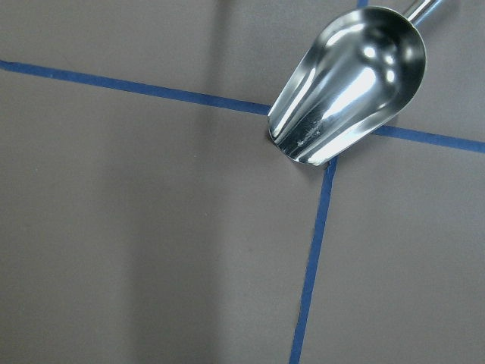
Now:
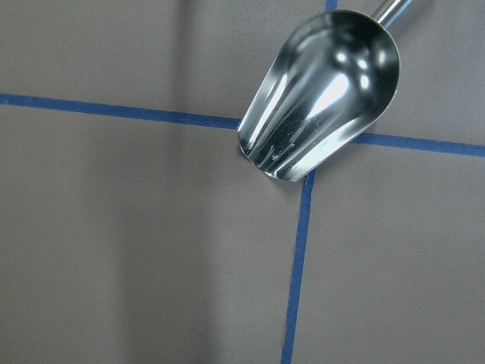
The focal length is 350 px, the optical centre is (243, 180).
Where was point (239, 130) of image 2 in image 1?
[268, 116]
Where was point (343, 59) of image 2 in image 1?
[371, 54]
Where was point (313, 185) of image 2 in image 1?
[334, 172]
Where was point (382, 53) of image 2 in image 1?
[409, 50]
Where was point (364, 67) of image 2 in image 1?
[391, 62]
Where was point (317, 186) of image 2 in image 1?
[339, 174]
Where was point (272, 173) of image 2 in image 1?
[296, 158]
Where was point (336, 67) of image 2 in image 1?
[364, 62]
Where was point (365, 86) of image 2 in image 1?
[391, 80]
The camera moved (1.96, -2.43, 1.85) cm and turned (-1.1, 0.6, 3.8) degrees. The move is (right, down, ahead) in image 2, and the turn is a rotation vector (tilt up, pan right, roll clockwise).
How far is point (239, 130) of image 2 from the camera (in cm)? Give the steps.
In image 1: (268, 116)
Lens distortion: small
Without the rotation = (268, 116) rotated by (1.1, -0.6, -3.8) degrees = (260, 108)
Parallax in y = 108 - 130 = -22 px
Pixels from centre = 108 - 180 = -72 px
Depth = (focal length × move down - pixels from centre × move ahead) / parallax = (350 × (-2.43) - (-72) × 1.85) / (-22) = (-850.5 - (-133.2)) / (-22) = -717.3 / (-22) = 32.6 cm
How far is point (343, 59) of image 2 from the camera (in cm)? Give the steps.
In image 1: (371, 54)
Lens distortion: small
Without the rotation = (371, 54) rotated by (1.1, -0.6, -3.8) degrees = (359, 39)
Parallax in y = 39 - 59 = -20 px
Pixels from centre = 39 - 180 = -141 px
Depth = (focal length × move down - pixels from centre × move ahead) / parallax = (350 × (-2.43) - (-141) × 1.85) / (-20) = (-850.5 - (-260.85)) / (-20) = -589.65 / (-20) = 29.5 cm
